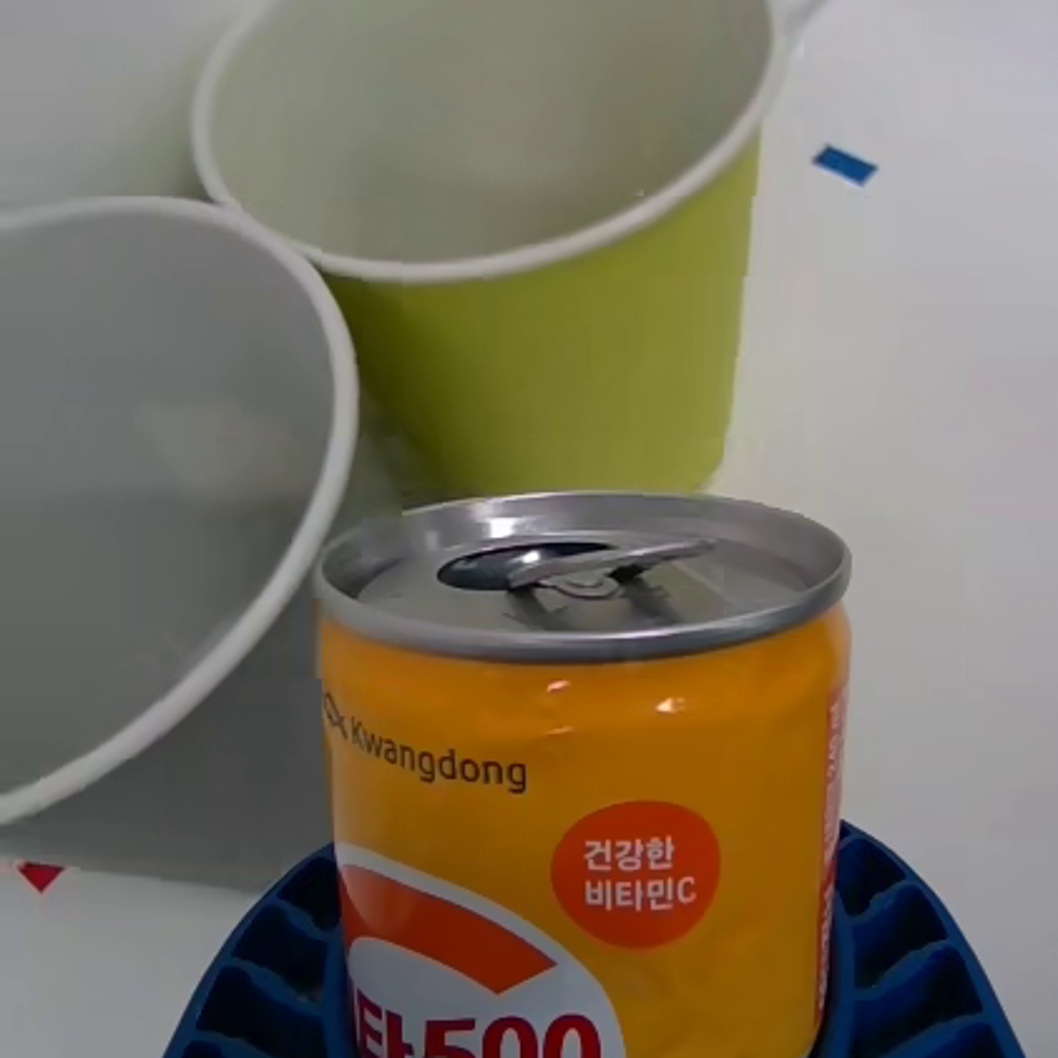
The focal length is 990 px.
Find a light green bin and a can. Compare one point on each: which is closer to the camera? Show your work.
Light green bin: at (566, 320), depth: about 31.7 cm
Can: at (586, 820), depth: about 8.1 cm
Comparison: 8.1 < 31.7
Closer to the camera: can
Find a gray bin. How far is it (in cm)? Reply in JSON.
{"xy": [152, 544], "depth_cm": 43.9}
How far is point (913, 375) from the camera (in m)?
0.521
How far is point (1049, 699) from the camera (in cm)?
42.5
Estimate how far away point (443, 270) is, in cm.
28.8
